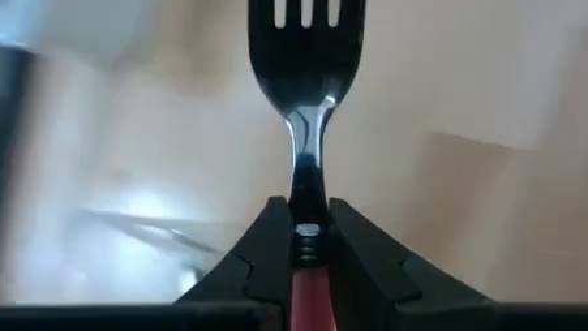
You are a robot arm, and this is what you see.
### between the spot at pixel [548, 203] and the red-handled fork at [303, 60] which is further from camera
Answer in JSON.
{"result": "spot at pixel [548, 203]"}

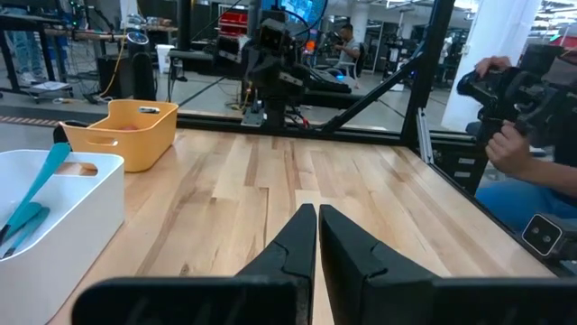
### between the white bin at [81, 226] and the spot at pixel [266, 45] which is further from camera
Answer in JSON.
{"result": "spot at pixel [266, 45]"}

